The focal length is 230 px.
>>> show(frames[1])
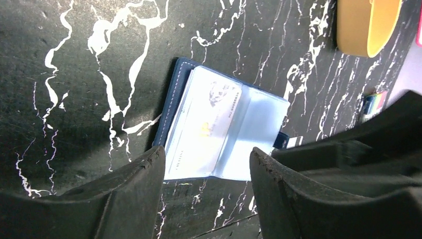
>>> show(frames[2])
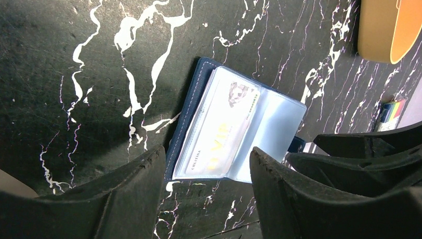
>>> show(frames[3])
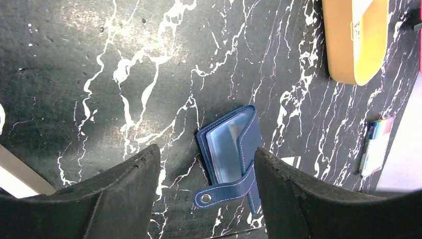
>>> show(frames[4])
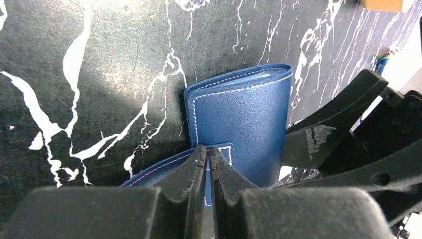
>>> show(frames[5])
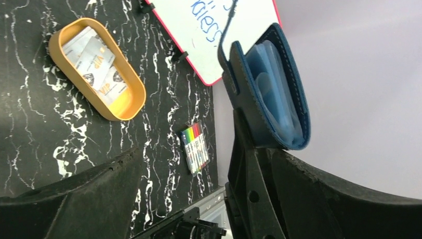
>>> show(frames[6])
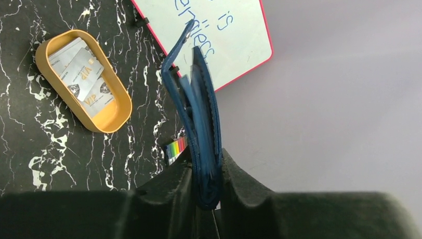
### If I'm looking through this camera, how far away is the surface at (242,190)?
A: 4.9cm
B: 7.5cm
B

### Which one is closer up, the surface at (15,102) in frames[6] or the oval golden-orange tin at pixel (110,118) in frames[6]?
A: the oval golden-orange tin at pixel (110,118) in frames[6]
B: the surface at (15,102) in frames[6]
B

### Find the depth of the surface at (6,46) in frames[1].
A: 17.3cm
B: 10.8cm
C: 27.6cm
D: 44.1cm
B

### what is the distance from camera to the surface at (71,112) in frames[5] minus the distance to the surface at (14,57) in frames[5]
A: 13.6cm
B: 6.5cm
B

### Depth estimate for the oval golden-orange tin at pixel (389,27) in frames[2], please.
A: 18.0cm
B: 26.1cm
B

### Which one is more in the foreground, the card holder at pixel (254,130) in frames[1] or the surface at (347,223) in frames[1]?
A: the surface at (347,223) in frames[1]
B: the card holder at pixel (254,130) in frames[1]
A

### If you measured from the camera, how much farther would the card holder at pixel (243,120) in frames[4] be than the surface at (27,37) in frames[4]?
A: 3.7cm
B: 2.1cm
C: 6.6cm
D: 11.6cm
C

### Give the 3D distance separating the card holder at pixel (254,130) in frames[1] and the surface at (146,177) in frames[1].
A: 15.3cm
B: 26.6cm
A

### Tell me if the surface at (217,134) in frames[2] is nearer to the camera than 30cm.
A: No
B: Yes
B

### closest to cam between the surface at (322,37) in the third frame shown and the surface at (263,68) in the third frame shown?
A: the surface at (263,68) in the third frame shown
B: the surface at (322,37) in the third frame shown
A

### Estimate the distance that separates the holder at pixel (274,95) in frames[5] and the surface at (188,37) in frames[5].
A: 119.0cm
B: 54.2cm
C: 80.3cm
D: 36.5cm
B

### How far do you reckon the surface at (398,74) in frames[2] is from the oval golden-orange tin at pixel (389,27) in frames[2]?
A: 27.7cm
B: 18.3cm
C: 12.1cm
A

